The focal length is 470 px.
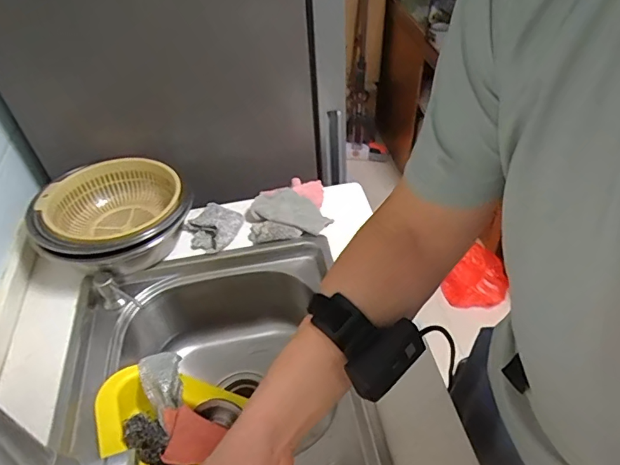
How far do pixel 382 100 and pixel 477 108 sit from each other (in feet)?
6.083

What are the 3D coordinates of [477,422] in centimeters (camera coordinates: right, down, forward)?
(20.9, 23.7, 58.2)

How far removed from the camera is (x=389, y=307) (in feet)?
1.338

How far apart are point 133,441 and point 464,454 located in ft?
1.291

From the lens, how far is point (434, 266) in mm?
412

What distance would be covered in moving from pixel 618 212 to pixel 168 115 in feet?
3.595

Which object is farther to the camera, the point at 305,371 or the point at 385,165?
the point at 385,165

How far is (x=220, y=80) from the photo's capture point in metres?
1.231

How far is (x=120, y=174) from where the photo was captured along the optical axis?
2.701 feet

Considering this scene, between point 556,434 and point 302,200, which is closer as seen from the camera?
point 556,434

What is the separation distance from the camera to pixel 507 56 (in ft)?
0.875

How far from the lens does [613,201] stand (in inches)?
9.01

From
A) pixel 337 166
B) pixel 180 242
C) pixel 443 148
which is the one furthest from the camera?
pixel 337 166

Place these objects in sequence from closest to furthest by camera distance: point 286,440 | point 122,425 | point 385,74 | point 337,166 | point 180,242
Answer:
point 286,440
point 122,425
point 180,242
point 337,166
point 385,74

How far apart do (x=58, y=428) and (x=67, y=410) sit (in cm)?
2.4

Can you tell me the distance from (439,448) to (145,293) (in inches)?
18.93

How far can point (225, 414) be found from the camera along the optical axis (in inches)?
23.92

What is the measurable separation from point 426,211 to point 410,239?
2.8 centimetres

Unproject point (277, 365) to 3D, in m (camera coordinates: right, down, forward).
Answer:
(-0.027, 0.113, 0.397)

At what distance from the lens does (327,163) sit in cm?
93.4

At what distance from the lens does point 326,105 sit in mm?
862

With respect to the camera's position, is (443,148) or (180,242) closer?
(443,148)

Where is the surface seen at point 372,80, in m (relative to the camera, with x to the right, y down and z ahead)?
(0.268, -0.651, 1.989)
